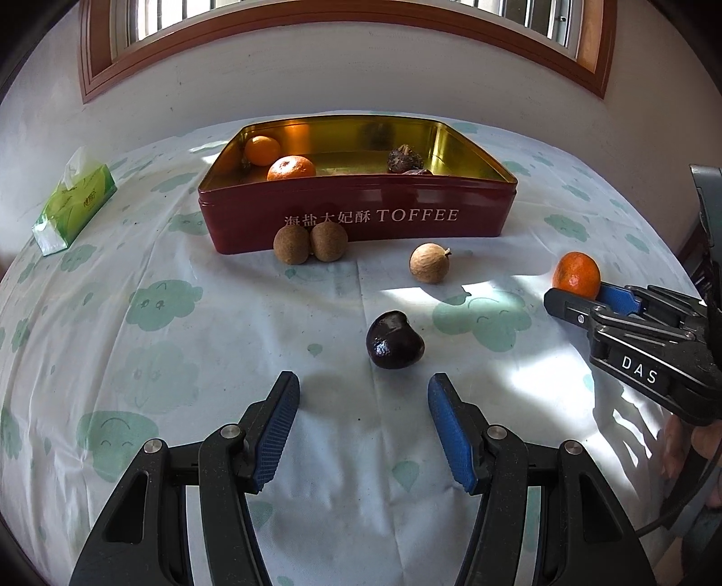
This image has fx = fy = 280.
depth of the dark red toffee tin near x=361, y=221
(in centimeters)
Approximately 18.0 cm

The mandarin near x=576, y=275 is less than 10 cm from camera, true? True or false?
False

how far away is the dark plum near x=394, y=341 from the mandarin near x=576, y=275
(in centimeters)
Approximately 13.1 cm

